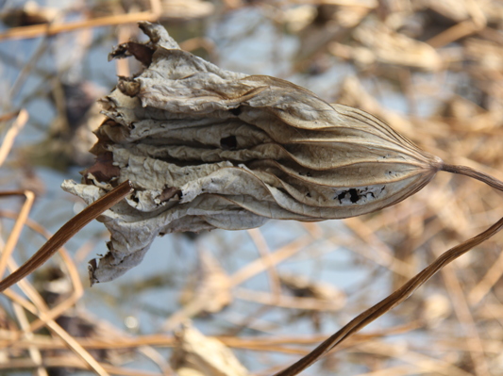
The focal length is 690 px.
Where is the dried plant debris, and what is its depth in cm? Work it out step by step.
Position in the image: (232, 153)
Edge pixels: (93, 150), (442, 164)
Span in the image = sqrt((442 - 93)^2 + (164 - 150)^2) = 349 px
Actual span ≈ 18.0 cm
Depth = focal length * actual span / span in the image = 690 * 18.0 / 349 = 35.6 cm
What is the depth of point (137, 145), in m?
0.365
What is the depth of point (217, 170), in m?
0.349
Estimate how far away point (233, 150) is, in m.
0.365
